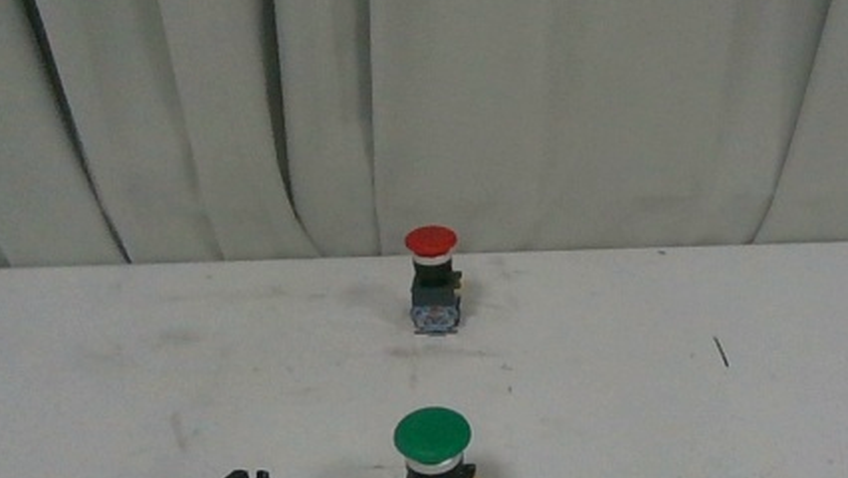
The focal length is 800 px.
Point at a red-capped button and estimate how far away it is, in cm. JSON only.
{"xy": [426, 241], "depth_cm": 57.6}
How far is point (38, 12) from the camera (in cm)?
59.2
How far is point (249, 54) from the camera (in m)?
0.585
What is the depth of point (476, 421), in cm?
51.7
